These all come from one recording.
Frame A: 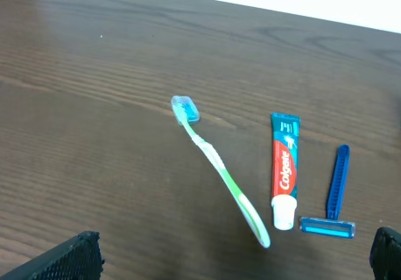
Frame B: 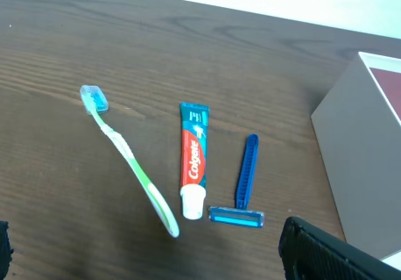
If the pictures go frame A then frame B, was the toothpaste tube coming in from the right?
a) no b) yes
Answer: b) yes
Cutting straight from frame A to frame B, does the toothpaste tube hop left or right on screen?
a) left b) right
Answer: a) left
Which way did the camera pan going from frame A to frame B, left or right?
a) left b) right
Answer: b) right
